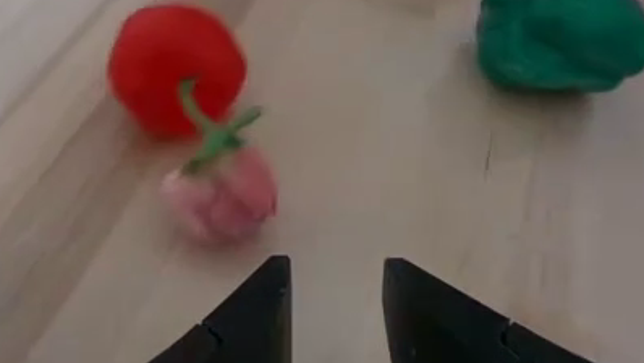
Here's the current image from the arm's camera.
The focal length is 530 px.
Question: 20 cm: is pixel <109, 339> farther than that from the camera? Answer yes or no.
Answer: No

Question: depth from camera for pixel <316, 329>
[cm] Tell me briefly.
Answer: From the lens, pixel <316, 329> is about 13.7 cm away.

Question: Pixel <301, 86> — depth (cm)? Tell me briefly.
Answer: Measured from the camera, pixel <301, 86> is 18.0 cm away.

